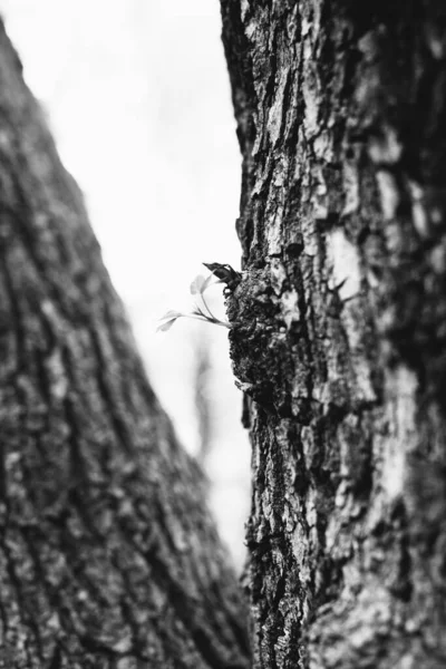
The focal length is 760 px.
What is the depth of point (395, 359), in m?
0.41
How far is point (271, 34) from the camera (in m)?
0.52
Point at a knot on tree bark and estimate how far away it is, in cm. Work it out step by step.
Location: (269, 340)
Opposite edges: (258, 270), (280, 416)
Apparent size = √((280 - 258)² + (416 - 270)²) = 148 px
Real size ≈ 9.5 cm
Distance from the camera = focal length · real size / apparent size = 760 · 9.5 / 148 = 48.8 cm
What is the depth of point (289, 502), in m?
0.50
